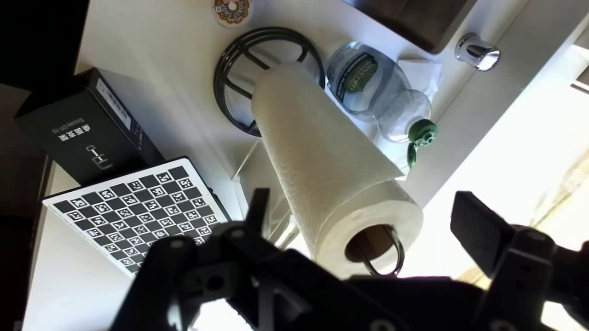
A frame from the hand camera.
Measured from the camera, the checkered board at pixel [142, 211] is four hundred sixty-six millimetres away.
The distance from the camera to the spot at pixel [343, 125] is two hundred ninety-five millimetres.
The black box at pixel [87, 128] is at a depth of three hundred eighty-eight millimetres.
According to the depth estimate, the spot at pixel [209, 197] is four hundred sixty-seven millimetres from the camera.
